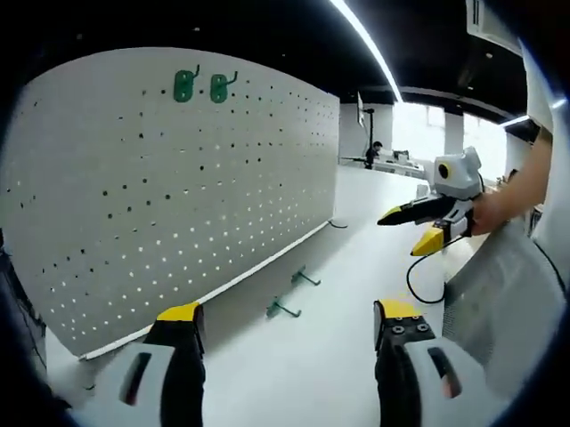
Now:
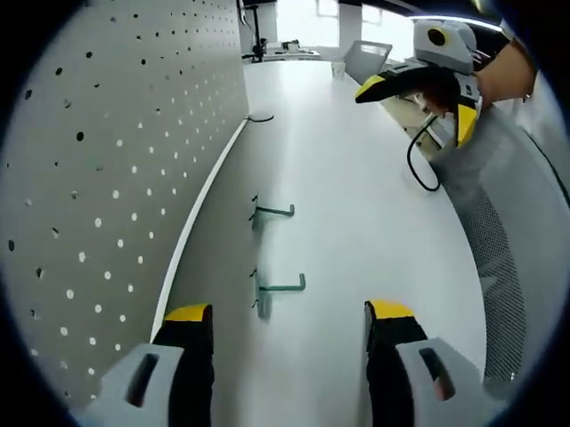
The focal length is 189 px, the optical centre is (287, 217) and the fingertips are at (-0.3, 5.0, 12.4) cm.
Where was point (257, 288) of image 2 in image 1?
[274, 303]
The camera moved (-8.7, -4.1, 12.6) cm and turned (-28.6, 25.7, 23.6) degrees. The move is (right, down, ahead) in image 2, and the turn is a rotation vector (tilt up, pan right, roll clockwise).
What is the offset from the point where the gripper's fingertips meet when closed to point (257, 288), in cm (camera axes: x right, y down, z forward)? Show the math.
Match in image 1: (274, 303)
Lens distortion: too large to triangulate
Depth ≈ 14.3 cm
Right of the camera ≈ -2.3 cm
Down from the camera ≈ 5.7 cm
Offset = (right, down, depth) - fingertips = (-2.3, 5.7, 14.3) - (-0.3, 5.0, 12.4) = (-2.0, 0.7, 1.9) cm
Would closing now pinch that exact spot? no
